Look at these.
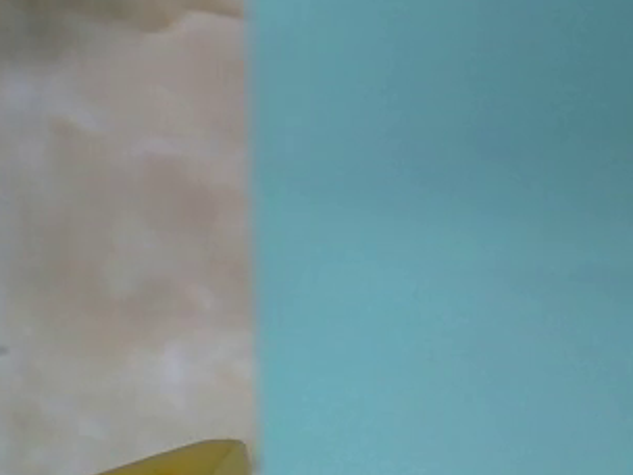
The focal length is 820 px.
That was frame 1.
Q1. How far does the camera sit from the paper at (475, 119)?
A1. around 15.1cm

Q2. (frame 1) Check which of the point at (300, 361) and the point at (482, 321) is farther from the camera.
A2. the point at (300, 361)

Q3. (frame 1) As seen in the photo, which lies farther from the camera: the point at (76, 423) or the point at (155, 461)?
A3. the point at (76, 423)

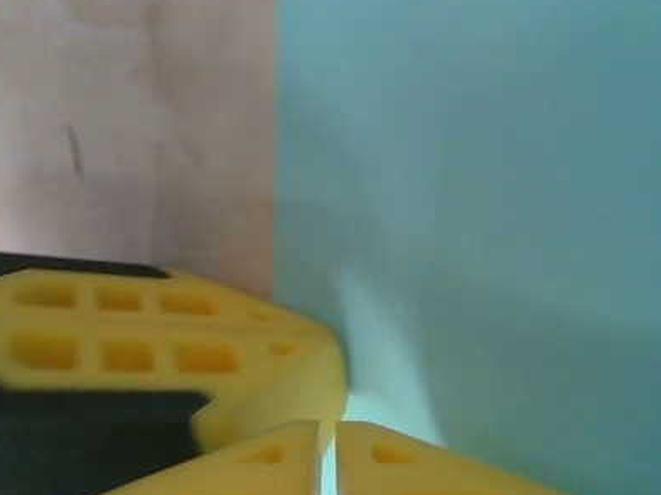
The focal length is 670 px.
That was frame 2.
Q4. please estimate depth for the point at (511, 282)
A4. around 10.2cm

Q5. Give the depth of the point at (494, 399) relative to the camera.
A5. around 11.0cm

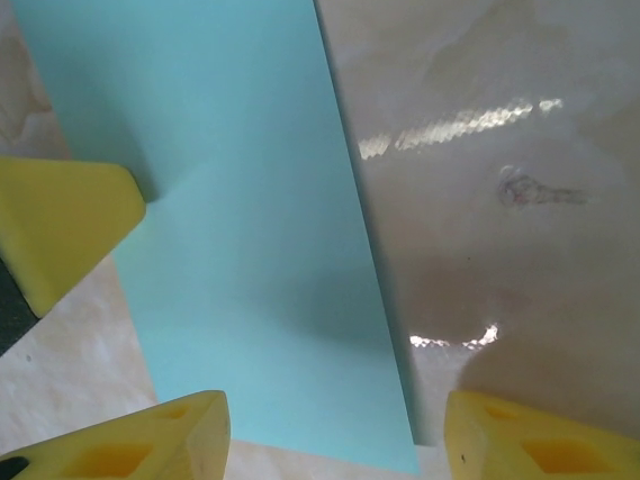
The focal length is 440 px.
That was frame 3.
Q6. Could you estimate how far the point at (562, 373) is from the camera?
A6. around 7.9cm

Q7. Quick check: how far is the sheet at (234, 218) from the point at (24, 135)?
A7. around 9.3cm

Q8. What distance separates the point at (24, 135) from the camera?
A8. around 15.2cm

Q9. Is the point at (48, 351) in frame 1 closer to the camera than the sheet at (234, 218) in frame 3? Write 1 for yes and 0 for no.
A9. 0

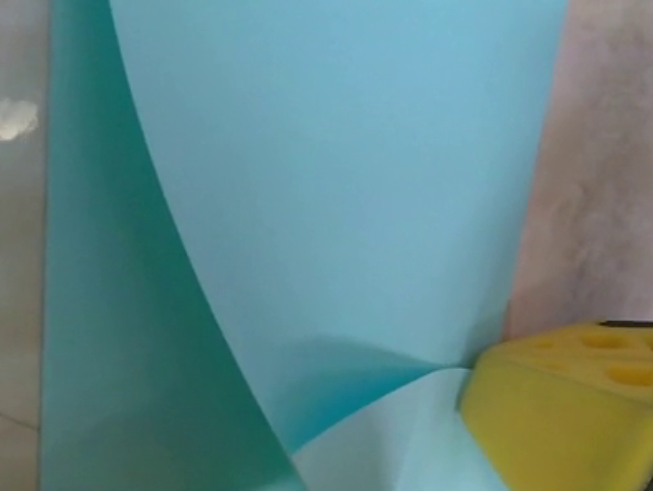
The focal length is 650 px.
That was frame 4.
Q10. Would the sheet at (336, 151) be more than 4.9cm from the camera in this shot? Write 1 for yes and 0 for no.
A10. 1

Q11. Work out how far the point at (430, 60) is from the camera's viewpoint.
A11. around 10.4cm

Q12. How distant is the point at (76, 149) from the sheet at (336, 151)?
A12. around 3.7cm

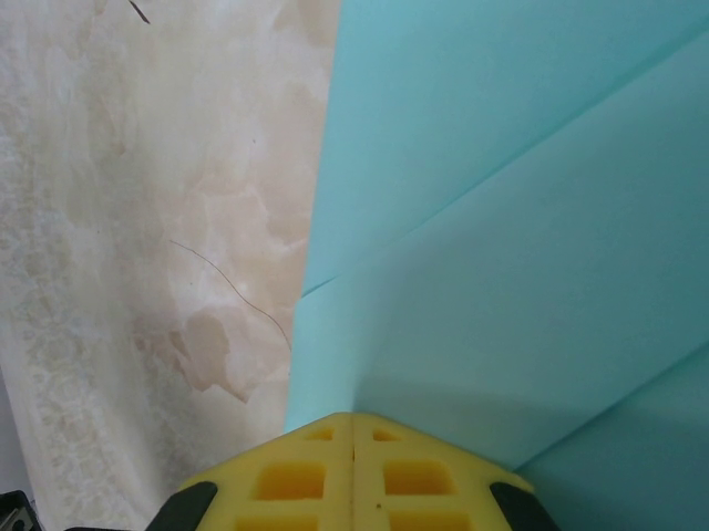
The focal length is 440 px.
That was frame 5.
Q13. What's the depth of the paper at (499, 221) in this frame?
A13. around 6.5cm

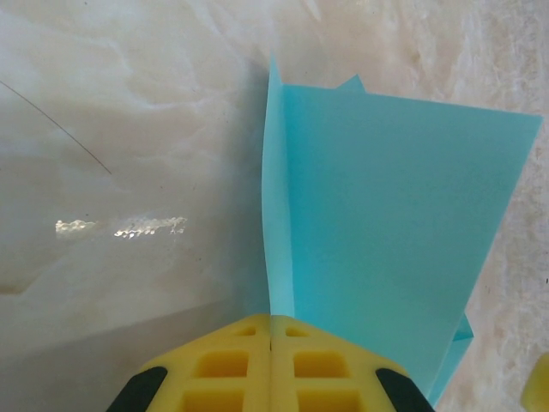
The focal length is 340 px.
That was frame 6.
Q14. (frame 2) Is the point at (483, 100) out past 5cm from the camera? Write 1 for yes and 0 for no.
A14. 1

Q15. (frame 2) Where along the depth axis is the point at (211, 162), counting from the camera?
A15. around 12.6cm

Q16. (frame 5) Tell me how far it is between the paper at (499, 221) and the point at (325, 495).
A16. around 4.7cm

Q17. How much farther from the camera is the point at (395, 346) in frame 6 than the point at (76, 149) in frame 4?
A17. 2.8cm

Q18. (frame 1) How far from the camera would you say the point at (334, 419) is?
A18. around 18.4cm

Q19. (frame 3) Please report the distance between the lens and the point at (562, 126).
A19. around 6.8cm

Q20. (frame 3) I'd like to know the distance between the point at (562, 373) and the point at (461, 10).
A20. around 6.6cm

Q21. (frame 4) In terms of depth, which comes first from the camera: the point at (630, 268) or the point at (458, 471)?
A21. the point at (458, 471)

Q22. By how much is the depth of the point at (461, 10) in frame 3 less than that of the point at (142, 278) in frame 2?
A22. 5.2cm

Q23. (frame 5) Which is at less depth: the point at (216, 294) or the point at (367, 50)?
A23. the point at (367, 50)

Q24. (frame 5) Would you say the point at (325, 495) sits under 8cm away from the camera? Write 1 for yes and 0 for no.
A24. 1

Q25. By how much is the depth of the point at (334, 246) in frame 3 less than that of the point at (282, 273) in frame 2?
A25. 2.8cm

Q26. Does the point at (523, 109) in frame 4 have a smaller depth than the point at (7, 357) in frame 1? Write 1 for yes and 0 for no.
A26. 1

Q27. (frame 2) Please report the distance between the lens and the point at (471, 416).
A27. around 11.4cm

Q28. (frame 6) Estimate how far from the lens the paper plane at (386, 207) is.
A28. around 9.4cm

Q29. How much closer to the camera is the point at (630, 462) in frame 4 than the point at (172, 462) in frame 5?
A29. 8.6cm

